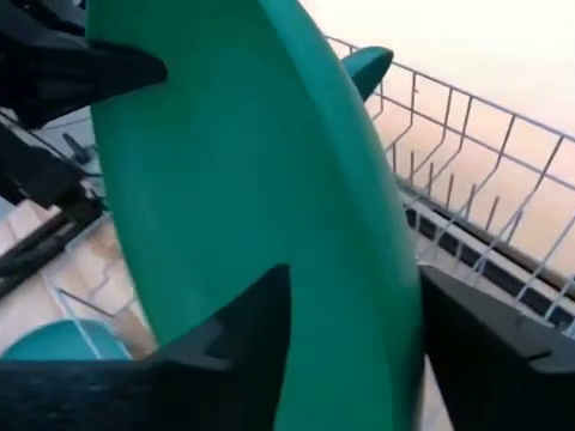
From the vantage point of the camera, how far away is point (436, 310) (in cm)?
8.7

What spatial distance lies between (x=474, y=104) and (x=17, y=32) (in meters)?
0.720

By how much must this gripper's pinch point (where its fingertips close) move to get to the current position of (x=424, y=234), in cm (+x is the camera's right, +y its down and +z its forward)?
(19.5, 1.0, 48.3)

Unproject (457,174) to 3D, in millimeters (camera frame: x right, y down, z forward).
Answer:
(284, -69, 628)

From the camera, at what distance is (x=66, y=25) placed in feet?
0.717

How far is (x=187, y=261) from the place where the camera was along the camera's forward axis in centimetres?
21.8

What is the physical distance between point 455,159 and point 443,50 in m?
0.317

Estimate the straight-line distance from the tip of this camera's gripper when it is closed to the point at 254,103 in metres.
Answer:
0.081

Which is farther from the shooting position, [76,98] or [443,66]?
[443,66]

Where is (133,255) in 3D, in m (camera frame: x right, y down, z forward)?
(-0.095, 0.025, 0.250)

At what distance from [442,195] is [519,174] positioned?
0.426 ft

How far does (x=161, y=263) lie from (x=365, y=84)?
1.082ft

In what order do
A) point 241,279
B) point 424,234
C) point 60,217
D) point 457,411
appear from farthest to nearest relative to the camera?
point 60,217 → point 424,234 → point 241,279 → point 457,411

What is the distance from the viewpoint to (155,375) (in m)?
0.039

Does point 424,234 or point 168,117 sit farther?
point 424,234

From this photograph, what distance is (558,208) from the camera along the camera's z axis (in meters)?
0.550

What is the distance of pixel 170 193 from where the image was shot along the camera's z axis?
220 mm

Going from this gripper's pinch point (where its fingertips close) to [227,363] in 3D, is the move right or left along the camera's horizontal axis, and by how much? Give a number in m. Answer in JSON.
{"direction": "left", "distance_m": 0.029}

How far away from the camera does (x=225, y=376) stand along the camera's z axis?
0.056m

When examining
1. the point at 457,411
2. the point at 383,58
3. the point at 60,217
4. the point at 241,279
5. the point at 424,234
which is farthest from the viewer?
the point at 60,217

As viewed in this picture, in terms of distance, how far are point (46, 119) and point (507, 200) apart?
59.6cm

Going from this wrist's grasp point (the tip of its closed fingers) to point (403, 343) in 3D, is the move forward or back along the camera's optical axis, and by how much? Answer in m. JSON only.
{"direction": "back", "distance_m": 0.029}

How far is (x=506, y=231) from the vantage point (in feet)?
1.805

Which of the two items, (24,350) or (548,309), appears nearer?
(548,309)

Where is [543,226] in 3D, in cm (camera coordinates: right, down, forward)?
(37.8, 1.7, 54.1)

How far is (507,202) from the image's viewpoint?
0.578m

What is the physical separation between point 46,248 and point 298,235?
0.725 metres
